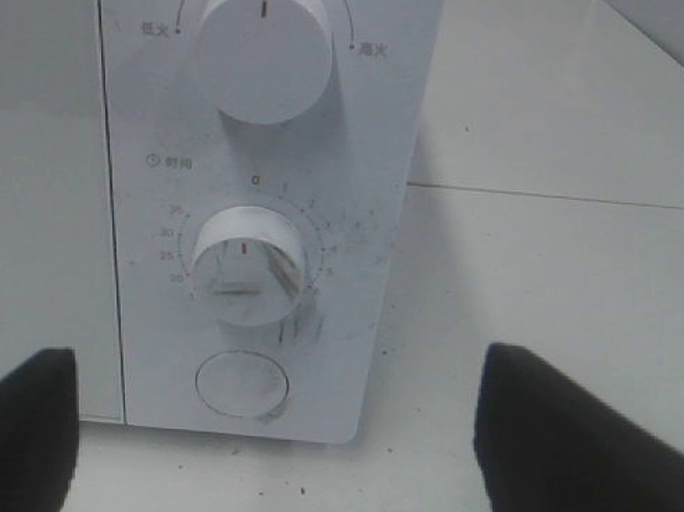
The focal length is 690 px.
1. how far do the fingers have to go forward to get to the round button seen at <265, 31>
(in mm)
80 millimetres
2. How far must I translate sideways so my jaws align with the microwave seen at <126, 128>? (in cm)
4.4 centimetres to the left
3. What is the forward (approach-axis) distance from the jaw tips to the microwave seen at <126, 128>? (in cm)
10.6 centimetres
